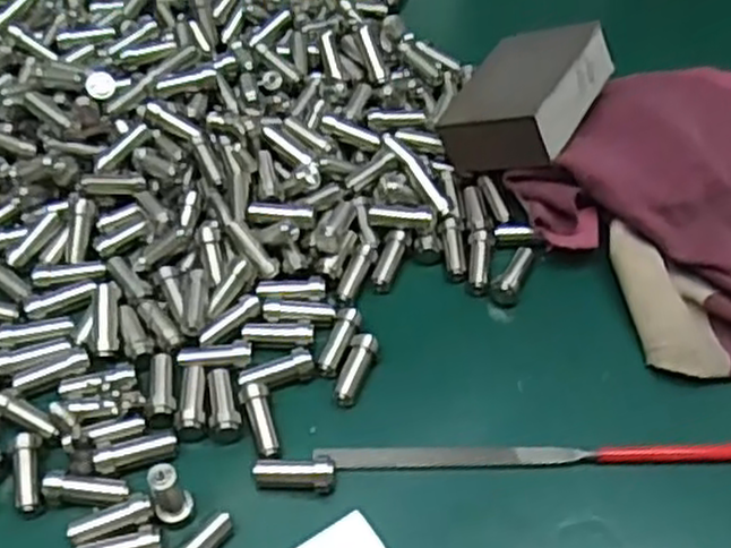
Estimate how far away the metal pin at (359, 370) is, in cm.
31.1
